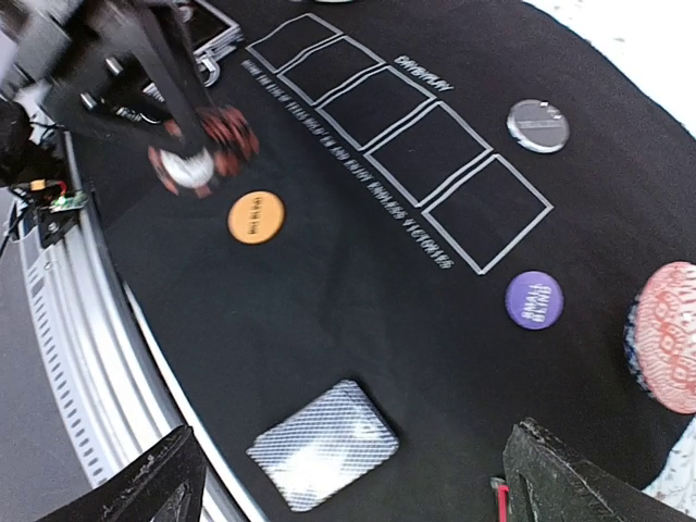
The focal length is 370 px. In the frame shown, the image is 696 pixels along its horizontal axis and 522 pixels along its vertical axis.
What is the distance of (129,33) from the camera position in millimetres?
113

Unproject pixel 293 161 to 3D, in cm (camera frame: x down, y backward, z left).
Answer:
(-9.1, -33.5, 5.3)

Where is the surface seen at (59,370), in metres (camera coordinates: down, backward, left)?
(0.119, -0.298, 0.310)

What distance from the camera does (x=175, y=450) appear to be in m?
0.081

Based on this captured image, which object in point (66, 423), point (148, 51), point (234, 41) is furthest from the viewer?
point (234, 41)

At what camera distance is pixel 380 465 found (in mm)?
249

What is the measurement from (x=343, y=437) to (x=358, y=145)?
0.248 m

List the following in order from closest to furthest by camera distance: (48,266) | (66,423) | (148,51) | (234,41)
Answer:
(148,51) < (66,423) < (48,266) < (234,41)

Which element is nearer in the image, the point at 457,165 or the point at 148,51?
the point at 148,51

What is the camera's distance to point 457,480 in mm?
238

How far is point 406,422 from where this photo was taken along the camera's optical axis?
0.257 meters

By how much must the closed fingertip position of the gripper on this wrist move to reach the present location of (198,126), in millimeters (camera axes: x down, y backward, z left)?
(-115, -66, 74)

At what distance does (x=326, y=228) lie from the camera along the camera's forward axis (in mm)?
310

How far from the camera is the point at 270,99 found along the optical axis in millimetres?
364

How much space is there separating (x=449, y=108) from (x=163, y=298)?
32.6 cm

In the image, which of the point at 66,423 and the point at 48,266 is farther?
the point at 48,266

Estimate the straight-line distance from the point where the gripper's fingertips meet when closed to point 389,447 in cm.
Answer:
16.3

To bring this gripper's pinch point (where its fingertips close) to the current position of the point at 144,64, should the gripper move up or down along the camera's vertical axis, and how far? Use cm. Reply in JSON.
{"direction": "up", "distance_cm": 13.5}

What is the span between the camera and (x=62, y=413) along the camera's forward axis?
0.930 feet

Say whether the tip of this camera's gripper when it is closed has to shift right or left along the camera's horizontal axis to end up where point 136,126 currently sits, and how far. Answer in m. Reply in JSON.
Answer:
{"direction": "left", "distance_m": 0.108}

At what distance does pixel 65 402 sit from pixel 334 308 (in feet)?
1.001

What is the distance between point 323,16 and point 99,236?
1.230 ft

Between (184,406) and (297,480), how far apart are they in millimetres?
117

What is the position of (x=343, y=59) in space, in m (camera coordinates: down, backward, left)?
(-0.221, -0.371, 0.008)

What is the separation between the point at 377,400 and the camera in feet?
0.867

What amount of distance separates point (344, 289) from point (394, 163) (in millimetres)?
121

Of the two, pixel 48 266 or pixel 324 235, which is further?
pixel 48 266
